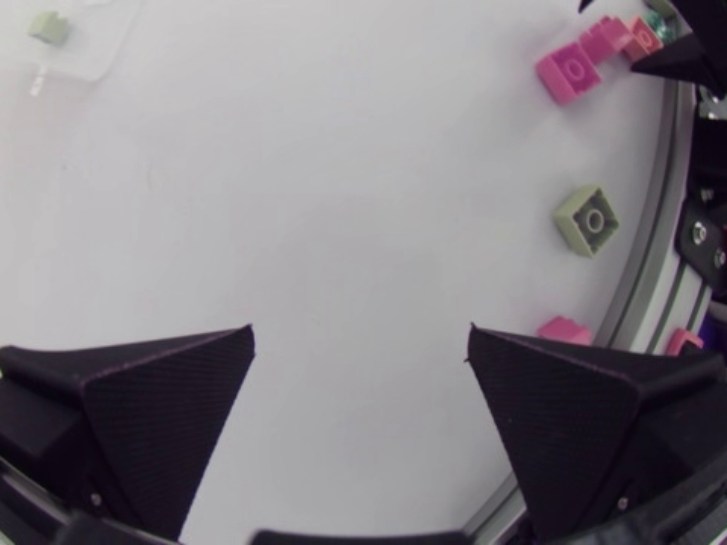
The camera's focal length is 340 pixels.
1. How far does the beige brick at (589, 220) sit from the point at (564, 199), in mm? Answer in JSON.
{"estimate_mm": 22}
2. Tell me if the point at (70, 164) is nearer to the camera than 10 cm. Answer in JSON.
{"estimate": false}
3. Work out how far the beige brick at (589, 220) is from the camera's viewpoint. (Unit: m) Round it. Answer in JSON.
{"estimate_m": 0.17}
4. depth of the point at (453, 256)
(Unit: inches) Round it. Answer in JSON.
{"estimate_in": 7}
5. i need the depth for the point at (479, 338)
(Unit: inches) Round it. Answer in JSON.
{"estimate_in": 4}
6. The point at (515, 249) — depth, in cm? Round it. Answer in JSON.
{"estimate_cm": 19}
